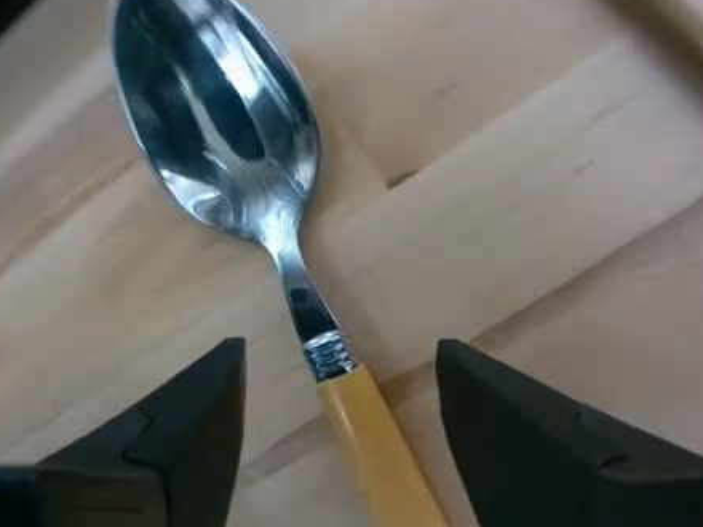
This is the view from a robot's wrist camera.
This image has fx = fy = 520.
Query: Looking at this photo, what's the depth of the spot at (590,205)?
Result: About 11.6 cm
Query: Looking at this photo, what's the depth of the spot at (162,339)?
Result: About 13.3 cm
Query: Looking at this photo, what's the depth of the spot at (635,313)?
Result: About 11.6 cm
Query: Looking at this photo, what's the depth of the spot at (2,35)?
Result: About 13.2 cm
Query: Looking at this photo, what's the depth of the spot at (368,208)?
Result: About 12.3 cm
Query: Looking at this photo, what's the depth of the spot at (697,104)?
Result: About 11.1 cm
